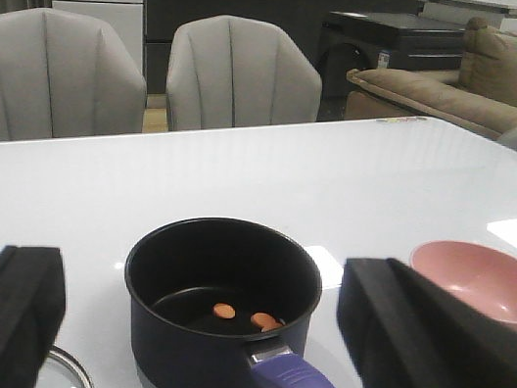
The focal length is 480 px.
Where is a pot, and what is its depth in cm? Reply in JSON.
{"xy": [217, 363], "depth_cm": 36.0}
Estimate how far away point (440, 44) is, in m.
1.944
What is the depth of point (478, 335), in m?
0.074
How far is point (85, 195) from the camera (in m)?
0.700
